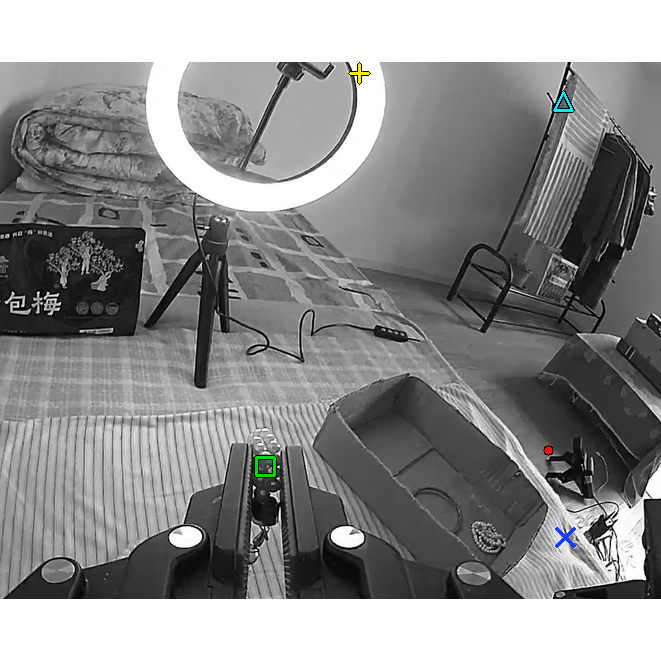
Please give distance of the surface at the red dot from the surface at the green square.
They're about 148.4 cm apart.

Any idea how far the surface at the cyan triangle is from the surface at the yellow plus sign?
Best guess: 192.0 cm.

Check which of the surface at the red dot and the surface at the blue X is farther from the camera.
The surface at the red dot is the more distant one.

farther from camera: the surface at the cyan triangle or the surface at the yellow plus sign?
The more distant is the surface at the cyan triangle.

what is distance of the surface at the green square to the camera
The camera is 10.7 cm from the surface at the green square.

